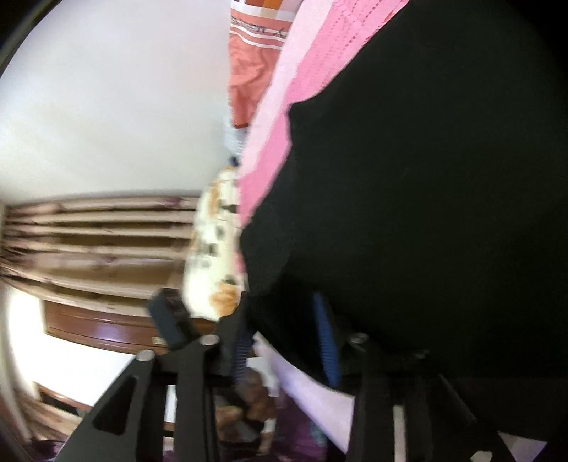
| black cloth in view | Yes |
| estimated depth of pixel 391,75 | 8.2 cm |
